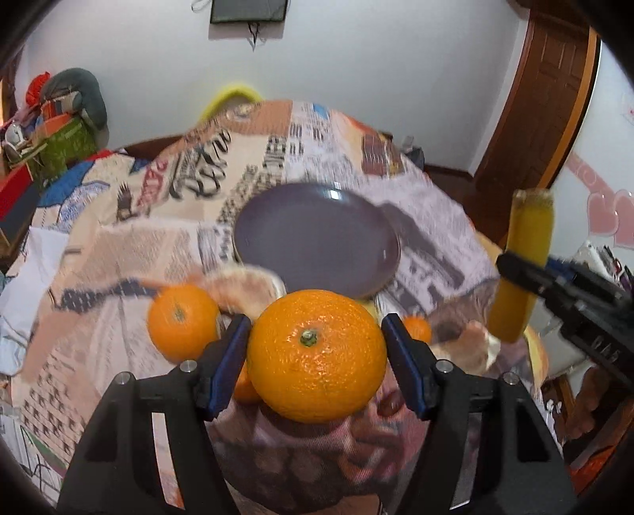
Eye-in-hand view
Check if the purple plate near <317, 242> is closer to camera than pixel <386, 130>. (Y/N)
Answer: Y.
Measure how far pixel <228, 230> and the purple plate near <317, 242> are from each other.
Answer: Roughly 10.5 cm in a straight line.
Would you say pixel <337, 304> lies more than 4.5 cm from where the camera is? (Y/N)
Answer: Y.
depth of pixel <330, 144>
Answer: Pixel <330, 144> sits about 53.1 cm away.
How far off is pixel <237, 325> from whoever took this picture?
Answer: It's 9.9 cm away.
